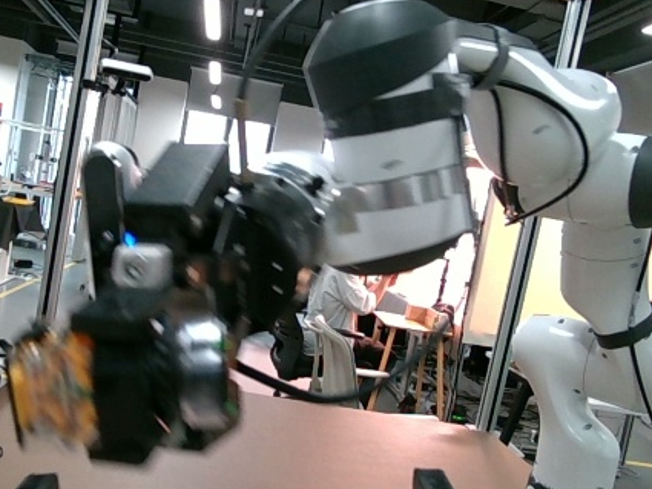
sensor-to-pixel <125, 403> distance	9.7 in.
sensor-to-pixel <333, 451> distance	51.3 in.
sensor-to-pixel <161, 333> distance	9.8 in.
sensor-to-pixel <603, 181> distance	23.1 in.
sensor-to-pixel <528, 370> distance	37.5 in.
